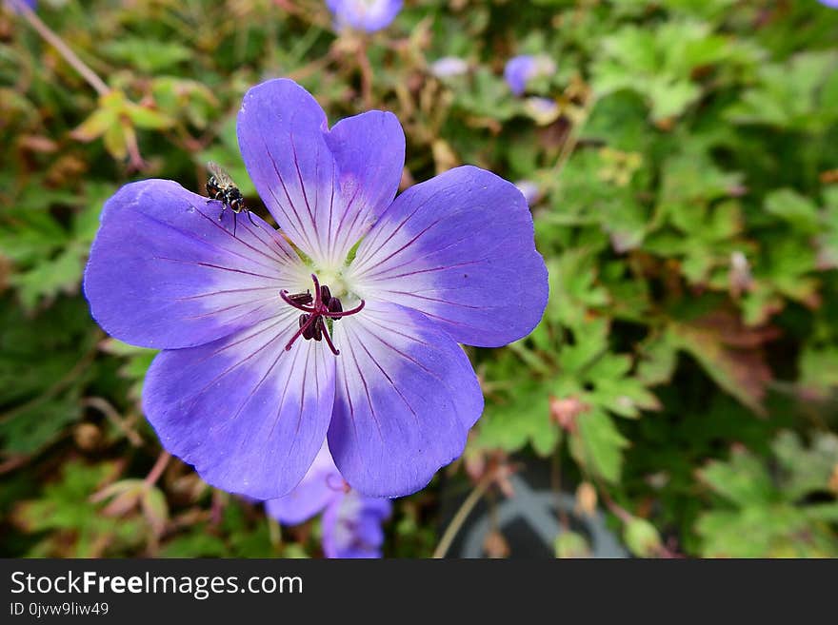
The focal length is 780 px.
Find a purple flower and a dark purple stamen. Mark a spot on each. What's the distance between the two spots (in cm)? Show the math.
Purple flower: at (294, 296), depth ≈ 8.9 cm
Dark purple stamen: at (317, 313), depth ≈ 8.6 cm
Offset in the image plane ≈ 0.4 cm
Depth offset = 8.9 - 8.6 = 0.3 cm
Total distance = √(offset in the image plane² + depth offset²) = √(0.4² + 0.3²) = 0.5 cm
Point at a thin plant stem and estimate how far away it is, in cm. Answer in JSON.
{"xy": [462, 516], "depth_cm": 13.4}
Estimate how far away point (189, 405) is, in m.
0.08
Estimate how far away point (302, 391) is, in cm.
8.8
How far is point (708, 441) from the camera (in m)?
0.14
